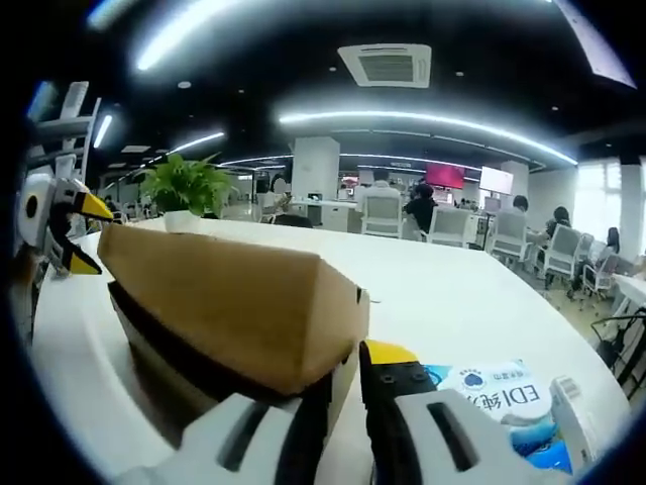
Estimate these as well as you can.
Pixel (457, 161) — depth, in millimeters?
~3989 mm
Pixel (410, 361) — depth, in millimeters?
~86 mm
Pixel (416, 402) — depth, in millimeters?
~50 mm
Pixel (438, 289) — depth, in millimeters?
~420 mm
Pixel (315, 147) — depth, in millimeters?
~4386 mm
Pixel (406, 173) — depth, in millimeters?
~4426 mm
